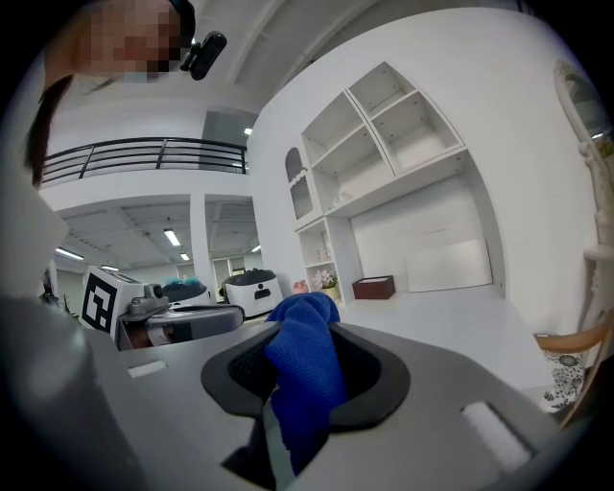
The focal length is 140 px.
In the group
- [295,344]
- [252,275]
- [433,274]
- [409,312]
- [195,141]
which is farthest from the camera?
[195,141]

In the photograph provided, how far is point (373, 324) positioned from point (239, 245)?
4.23 meters

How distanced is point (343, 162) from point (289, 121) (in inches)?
46.73

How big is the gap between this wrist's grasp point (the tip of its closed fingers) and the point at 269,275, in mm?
1427

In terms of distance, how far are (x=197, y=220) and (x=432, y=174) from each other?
2421mm

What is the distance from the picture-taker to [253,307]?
4.041 feet

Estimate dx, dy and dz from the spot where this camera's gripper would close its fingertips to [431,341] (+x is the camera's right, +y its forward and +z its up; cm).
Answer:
(31.3, 15.1, -18.3)

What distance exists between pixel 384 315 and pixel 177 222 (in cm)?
400.8

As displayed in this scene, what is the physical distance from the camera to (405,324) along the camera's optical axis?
15.20 inches

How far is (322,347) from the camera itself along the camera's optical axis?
7.5 cm

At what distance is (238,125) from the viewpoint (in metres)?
2.67

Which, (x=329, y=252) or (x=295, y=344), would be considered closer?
(x=295, y=344)

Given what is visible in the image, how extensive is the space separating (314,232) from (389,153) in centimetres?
69.8

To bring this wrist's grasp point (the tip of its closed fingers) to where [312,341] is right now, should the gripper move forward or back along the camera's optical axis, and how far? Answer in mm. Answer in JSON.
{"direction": "back", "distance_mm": 30}

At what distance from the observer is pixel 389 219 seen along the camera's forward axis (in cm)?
75.0

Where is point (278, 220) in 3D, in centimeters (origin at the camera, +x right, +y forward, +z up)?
(-36.3, 169.2, 33.0)

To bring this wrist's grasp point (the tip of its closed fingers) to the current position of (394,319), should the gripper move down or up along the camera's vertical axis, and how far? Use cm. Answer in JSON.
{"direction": "down", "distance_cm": 20.6}

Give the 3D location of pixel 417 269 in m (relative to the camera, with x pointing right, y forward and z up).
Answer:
(0.555, 0.632, -0.114)

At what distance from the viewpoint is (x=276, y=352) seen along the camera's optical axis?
6.7 cm

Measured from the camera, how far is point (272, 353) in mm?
67

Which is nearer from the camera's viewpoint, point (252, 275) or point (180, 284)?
point (180, 284)

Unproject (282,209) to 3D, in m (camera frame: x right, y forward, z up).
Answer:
(-0.303, 1.610, 0.437)

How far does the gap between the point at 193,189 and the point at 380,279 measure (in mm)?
2567

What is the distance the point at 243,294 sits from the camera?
1.22 meters

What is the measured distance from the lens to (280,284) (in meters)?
1.79

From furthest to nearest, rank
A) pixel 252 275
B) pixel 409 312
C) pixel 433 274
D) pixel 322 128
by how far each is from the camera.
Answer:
pixel 252 275 → pixel 322 128 → pixel 433 274 → pixel 409 312

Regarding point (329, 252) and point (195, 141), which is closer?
point (329, 252)
